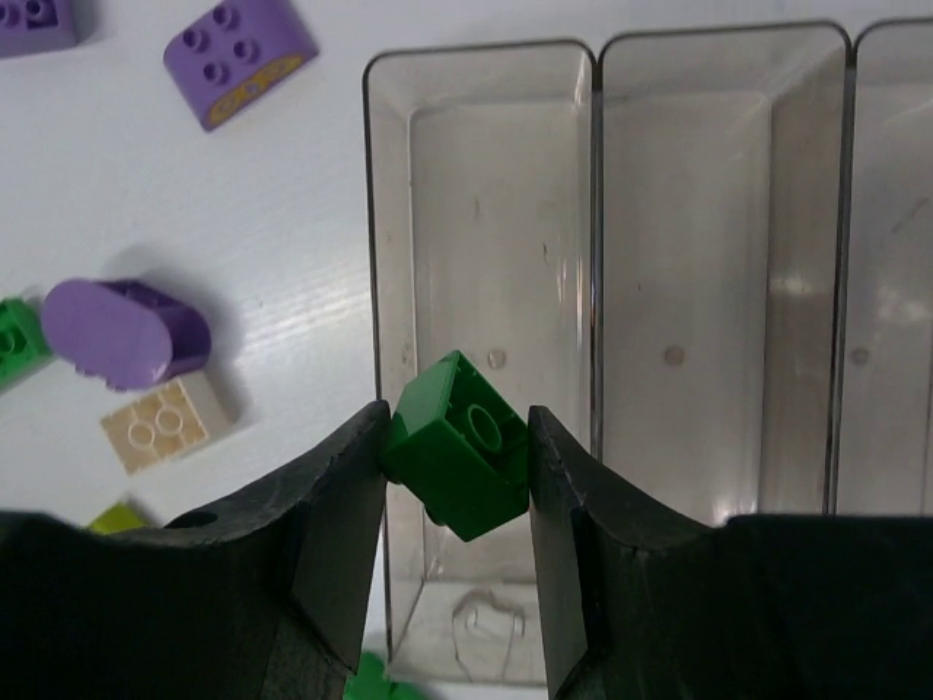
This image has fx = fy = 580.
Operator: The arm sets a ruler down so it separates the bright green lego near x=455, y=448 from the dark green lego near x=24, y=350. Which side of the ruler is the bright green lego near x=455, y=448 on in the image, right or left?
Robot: right
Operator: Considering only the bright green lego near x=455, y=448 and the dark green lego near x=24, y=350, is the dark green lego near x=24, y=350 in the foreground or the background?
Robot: the background
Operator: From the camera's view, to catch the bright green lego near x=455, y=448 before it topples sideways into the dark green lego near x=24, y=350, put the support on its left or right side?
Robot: left
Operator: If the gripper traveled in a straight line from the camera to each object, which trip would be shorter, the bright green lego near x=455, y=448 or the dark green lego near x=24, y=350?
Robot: the bright green lego
